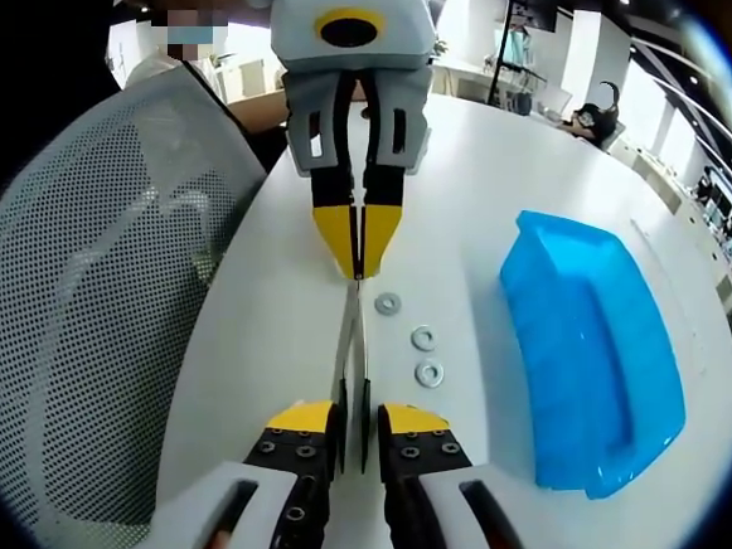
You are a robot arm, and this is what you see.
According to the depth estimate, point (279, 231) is 198 millimeters from the camera.
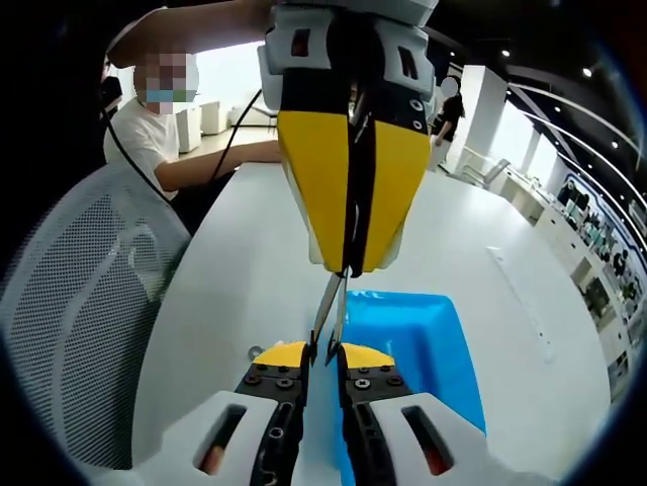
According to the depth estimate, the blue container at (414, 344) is 203 millimeters from the camera.
